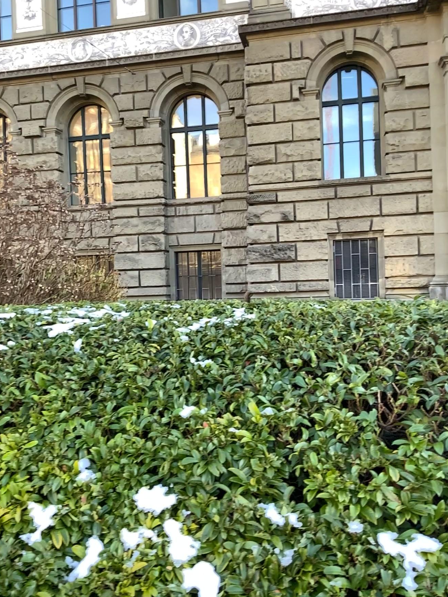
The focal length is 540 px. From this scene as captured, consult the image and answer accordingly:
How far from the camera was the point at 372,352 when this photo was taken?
8.08 feet

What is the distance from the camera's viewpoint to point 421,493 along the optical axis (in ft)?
5.81

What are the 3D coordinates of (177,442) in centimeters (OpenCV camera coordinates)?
(-18, 55, 209)

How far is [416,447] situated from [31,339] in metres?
1.93

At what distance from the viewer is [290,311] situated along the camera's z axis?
317cm

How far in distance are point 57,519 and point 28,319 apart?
5.01 feet

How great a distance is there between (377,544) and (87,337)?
5.65 feet

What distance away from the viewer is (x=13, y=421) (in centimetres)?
226

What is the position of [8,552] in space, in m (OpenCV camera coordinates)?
(-0.70, 0.82, 1.78)

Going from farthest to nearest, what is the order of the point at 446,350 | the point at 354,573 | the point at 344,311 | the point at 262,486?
the point at 344,311 > the point at 446,350 > the point at 262,486 > the point at 354,573

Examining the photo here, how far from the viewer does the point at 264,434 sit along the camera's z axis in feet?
6.81

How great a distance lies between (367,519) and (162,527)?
66 cm

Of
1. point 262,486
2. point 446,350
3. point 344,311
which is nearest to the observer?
point 262,486

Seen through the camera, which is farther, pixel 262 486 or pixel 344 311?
pixel 344 311

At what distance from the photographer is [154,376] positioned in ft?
8.19

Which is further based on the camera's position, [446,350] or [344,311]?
[344,311]

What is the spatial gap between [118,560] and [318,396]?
977mm

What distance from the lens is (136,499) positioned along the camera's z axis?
6.24 feet

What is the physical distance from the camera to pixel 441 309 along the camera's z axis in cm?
288

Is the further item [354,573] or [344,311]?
[344,311]

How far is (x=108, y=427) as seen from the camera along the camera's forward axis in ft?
7.18

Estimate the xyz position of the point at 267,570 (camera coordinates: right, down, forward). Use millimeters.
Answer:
(129, 809, 1637)

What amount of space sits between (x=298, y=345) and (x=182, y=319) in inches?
29.7
